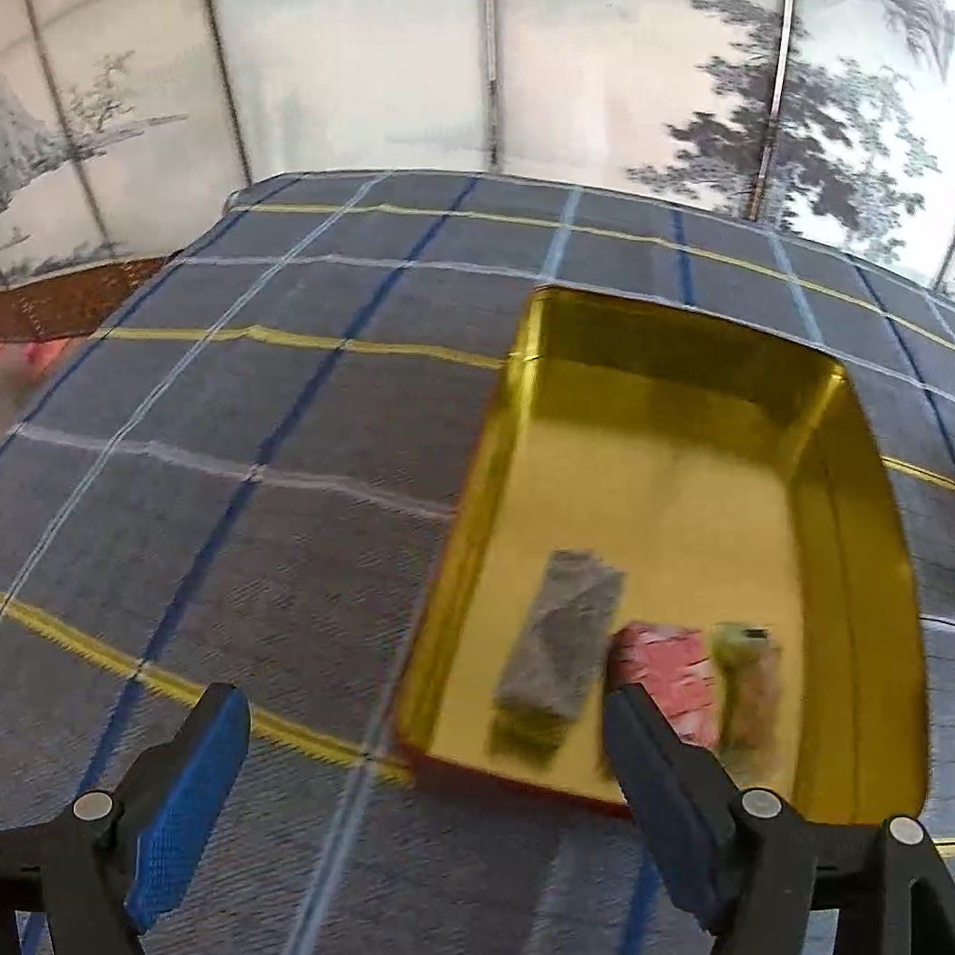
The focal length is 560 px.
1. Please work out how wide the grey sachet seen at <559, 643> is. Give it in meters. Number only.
0.026
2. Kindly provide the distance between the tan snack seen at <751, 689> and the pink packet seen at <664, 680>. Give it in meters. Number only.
0.042
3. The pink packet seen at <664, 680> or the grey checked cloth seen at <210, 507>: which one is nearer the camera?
pink packet
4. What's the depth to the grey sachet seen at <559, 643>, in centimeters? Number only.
16.4
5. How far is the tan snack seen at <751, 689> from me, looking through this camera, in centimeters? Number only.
17.2
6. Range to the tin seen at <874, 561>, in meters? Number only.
0.180
